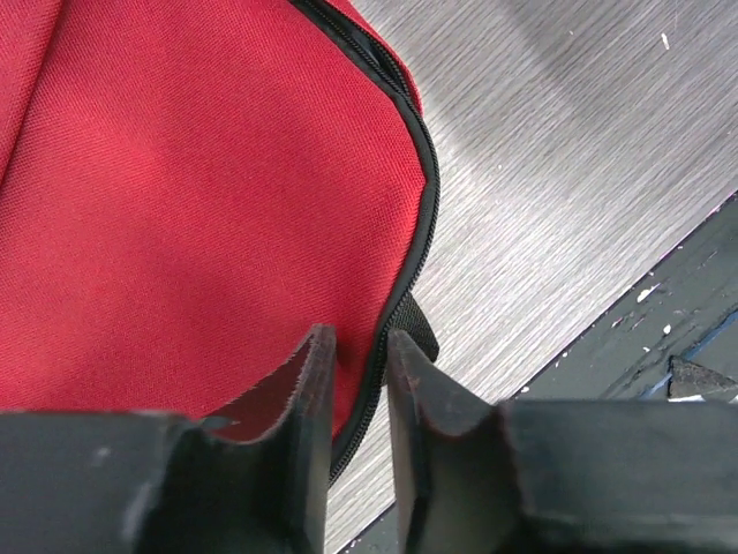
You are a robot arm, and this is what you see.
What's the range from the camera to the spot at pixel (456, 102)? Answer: 22.9 centimetres.
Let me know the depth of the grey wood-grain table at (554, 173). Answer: 24.3 centimetres.
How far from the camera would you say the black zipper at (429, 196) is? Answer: 15.2 centimetres.
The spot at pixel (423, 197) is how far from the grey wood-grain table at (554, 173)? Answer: 12.7 centimetres.
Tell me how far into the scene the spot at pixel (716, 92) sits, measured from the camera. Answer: 24.8 centimetres.
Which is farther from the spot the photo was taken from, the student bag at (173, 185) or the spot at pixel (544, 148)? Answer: The spot at pixel (544, 148).
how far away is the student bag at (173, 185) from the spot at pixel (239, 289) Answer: 5.0 centimetres.
